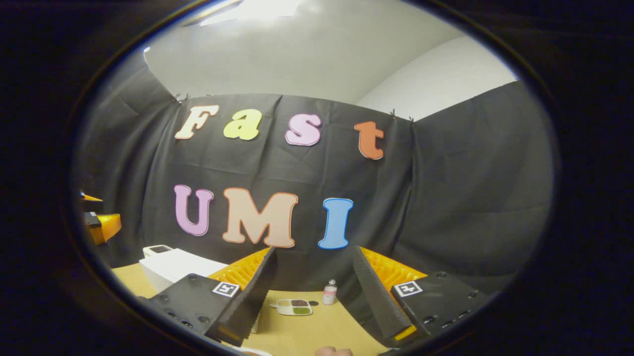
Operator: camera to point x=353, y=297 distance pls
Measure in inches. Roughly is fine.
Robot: Approximately 28 inches
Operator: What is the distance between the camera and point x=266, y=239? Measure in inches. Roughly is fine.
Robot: Approximately 28 inches
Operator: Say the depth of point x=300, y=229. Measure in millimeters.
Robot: Approximately 745 millimeters
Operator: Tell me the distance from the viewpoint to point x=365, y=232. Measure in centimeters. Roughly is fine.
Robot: Approximately 78 centimeters
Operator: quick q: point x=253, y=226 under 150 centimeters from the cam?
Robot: Yes
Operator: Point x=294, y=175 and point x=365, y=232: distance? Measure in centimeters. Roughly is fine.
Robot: Approximately 51 centimeters
